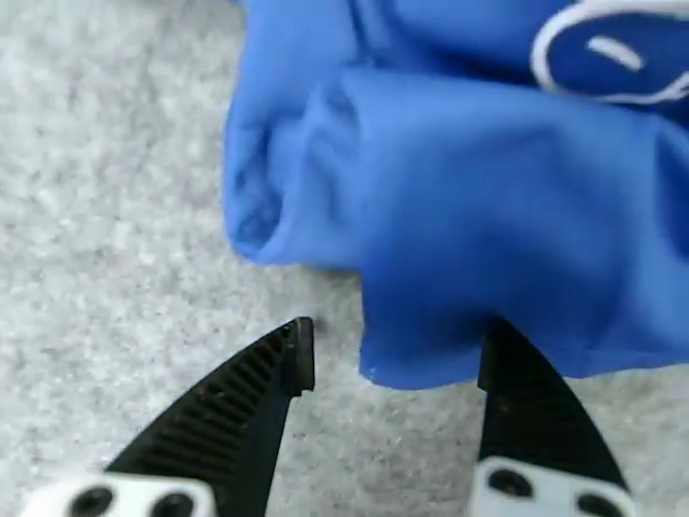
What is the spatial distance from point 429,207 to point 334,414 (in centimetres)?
7.4

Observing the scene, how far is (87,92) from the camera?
0.109 meters

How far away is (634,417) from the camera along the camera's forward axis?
0.503ft

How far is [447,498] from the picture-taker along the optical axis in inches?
6.31

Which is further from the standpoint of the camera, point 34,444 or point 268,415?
point 34,444

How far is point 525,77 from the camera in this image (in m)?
0.101

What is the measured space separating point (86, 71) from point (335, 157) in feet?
0.191

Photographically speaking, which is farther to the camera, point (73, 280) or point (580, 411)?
point (73, 280)

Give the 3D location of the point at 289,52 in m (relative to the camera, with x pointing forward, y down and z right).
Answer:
(0.097, -0.039, -0.008)

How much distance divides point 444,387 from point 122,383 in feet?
0.301

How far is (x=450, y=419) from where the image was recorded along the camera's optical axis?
0.490 feet

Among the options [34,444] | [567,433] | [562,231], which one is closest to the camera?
[567,433]

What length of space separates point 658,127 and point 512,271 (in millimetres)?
40

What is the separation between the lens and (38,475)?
0.466ft

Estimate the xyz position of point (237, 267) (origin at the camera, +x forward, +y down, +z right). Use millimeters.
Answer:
(126, 4, -24)

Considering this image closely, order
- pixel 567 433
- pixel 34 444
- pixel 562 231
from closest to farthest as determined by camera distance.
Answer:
pixel 567 433
pixel 562 231
pixel 34 444

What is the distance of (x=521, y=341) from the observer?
0.112m

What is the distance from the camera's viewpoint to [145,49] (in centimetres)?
10.7

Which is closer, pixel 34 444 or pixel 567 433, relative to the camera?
pixel 567 433

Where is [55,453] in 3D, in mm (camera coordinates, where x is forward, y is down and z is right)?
(140, 58, -79)

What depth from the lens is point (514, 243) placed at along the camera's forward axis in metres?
0.109

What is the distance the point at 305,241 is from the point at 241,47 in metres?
0.045

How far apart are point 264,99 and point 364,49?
2.3cm
